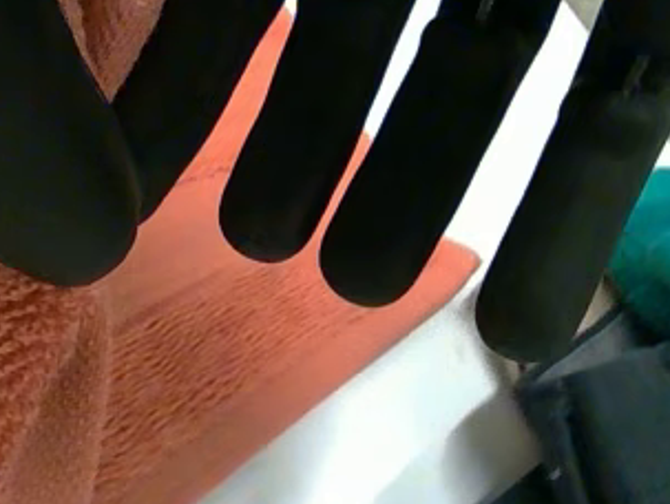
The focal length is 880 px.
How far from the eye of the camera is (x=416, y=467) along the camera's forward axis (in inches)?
10.74

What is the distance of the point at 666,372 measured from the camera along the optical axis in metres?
0.25

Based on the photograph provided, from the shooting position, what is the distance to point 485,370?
0.33m

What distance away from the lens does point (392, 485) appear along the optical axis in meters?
0.26

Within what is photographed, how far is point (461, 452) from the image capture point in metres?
0.29

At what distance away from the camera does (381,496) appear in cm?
25.6
